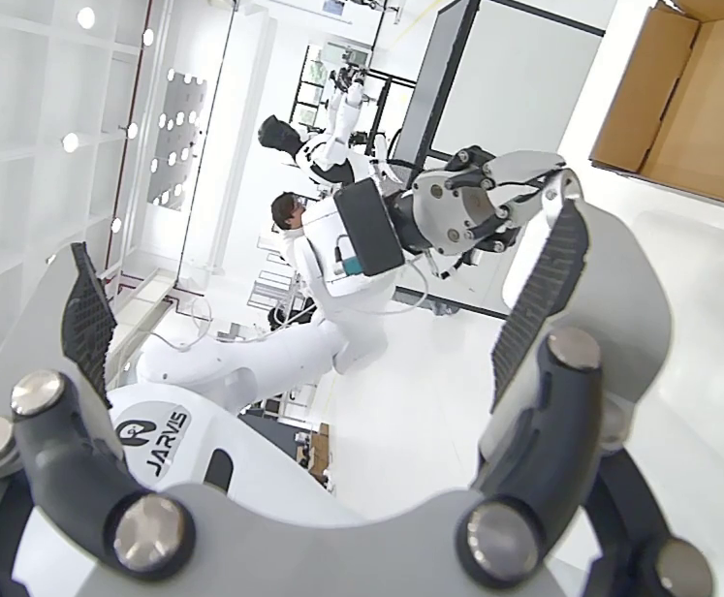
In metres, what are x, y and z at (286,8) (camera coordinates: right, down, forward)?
(-1.031, -3.723, 5.482)

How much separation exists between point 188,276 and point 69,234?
1822 mm

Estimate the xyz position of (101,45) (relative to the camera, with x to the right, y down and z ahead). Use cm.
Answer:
(-284.9, -267.8, 444.5)

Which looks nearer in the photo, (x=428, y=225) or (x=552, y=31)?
(x=428, y=225)

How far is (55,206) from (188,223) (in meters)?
1.888

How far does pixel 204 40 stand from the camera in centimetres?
559.7

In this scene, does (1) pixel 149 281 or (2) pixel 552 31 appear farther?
(1) pixel 149 281

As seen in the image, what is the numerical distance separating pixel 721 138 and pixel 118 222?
6700 mm

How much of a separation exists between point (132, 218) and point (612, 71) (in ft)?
21.375

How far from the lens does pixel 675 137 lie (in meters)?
0.561

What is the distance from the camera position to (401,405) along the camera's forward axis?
3.941 m

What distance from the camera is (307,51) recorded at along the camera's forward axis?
18.604 feet

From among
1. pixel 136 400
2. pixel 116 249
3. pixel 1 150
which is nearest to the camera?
pixel 136 400

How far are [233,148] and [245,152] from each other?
0.607 feet

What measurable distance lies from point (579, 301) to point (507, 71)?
3.589ft

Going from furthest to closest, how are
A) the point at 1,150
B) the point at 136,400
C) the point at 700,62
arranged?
1. the point at 1,150
2. the point at 700,62
3. the point at 136,400

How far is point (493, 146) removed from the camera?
109.1 centimetres

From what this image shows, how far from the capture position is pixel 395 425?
12.960 feet

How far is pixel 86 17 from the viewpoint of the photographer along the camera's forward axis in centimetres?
414.1

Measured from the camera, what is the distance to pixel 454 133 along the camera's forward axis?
1.070 m

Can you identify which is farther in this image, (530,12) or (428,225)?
(530,12)

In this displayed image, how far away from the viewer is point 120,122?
5.433 meters

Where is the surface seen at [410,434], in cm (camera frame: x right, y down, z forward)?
(31.1, 100.0, 359.4)
